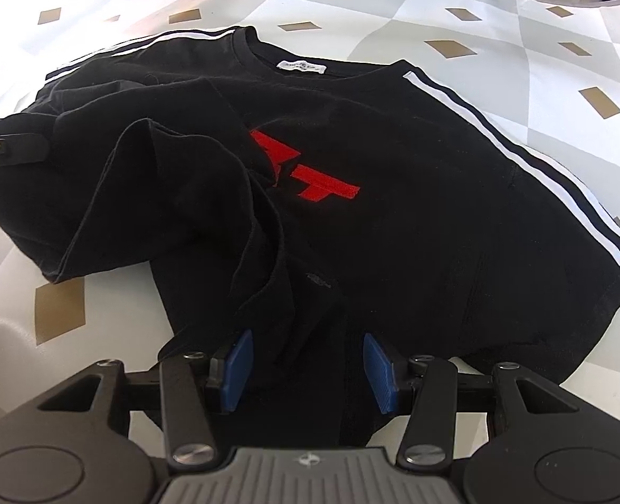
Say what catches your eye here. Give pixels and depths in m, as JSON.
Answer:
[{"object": "bench", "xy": [490, 17], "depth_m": 0.458}, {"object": "black T-shirt", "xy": [411, 218], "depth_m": 0.221}]

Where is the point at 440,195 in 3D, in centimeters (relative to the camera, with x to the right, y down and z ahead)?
(8.0, -3.4, 22.9)

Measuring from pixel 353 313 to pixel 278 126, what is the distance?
0.15 metres

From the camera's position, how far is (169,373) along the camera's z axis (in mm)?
83

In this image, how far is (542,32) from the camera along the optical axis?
437 millimetres

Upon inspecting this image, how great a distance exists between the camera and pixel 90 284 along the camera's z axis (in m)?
0.22

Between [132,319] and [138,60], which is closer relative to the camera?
[132,319]

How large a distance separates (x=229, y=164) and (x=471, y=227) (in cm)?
14.3

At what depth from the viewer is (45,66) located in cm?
42.6

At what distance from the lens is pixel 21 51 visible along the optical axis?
457mm

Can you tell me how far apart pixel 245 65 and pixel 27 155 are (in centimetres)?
20.5

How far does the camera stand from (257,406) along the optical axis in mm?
150

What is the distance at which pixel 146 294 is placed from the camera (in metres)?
0.22

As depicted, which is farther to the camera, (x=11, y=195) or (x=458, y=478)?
(x=11, y=195)

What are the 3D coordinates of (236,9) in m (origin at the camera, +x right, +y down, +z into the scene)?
(-0.097, -0.318, 0.439)

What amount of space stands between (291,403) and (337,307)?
0.04 meters

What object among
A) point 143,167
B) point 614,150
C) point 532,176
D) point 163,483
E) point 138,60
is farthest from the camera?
point 138,60

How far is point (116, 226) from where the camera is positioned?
0.17 meters
